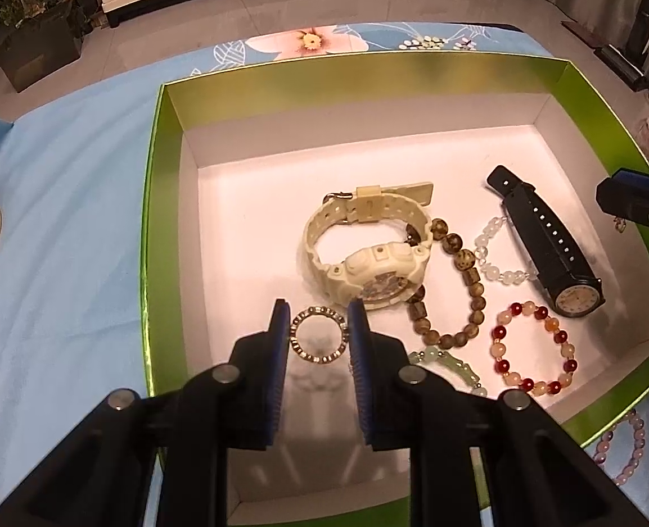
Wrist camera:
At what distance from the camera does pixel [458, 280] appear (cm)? Depth: 18.5cm.
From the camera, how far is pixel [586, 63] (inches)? Roughly 43.7in.
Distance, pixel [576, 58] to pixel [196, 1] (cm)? Straight line: 185.0cm.
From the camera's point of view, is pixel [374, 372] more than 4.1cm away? yes
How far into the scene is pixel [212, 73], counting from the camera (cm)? Roughly 14.6cm from the viewpoint.
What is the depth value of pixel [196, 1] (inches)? About 45.2in.
